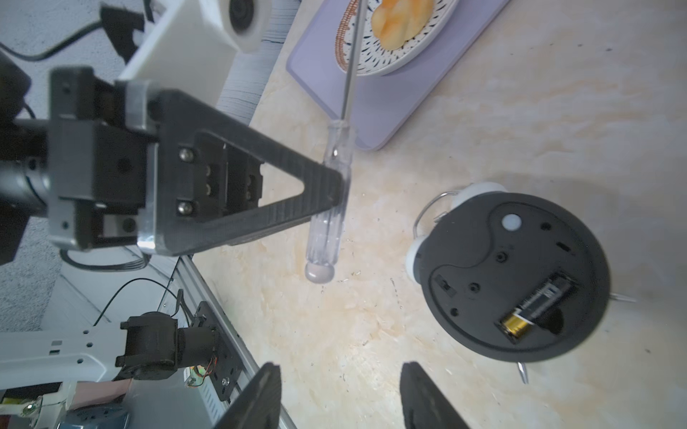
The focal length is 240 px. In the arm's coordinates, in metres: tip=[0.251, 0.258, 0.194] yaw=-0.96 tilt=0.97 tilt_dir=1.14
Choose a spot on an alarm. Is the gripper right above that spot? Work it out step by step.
Alarm: pixel (513, 260)
Where the gripper would land: (452, 336)
Gap right in the image ≈ 0.061 m
Gap up in the image ≈ 0.052 m
Image right, in the arm's axes = (cos(yaw), sin(yaw)) = (cos(-0.96), sin(-0.96)) = (0.574, -0.819)
Image up, in the arm's axes = (-sin(yaw), cos(yaw)) = (0.819, 0.574)
Move = gap right × image right + gap up × image up = 0.061 × (0.574, -0.819) + 0.052 × (0.819, 0.574) = (0.078, -0.020) m
New position = tip + move = (0.251, 0.258) + (0.078, -0.020) = (0.329, 0.238) m
Distance to move = √(0.078² + (-0.020)²) = 0.081 m
Lined up (within 0.02 m)? 0.081 ≥ 0.02, so no
